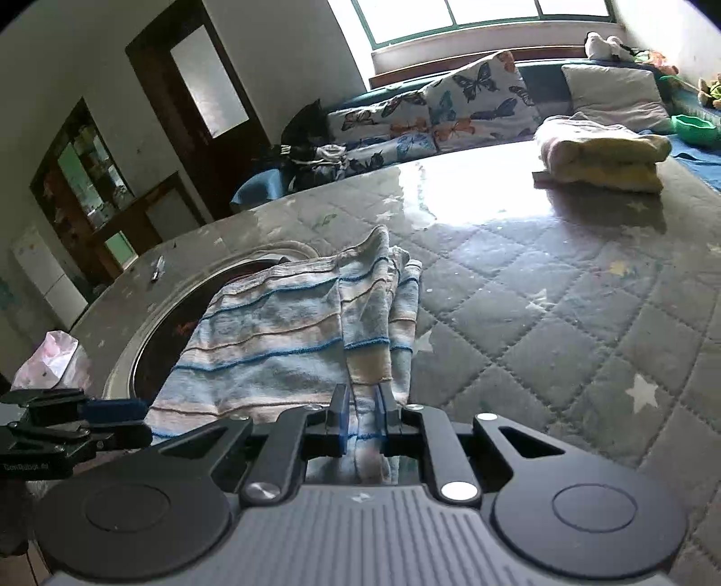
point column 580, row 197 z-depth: 0.28 m
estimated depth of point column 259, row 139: 2.26 m
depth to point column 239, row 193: 1.52 m
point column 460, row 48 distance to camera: 1.82 m
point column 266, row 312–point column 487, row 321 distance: 0.17 m
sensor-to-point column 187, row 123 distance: 2.38 m
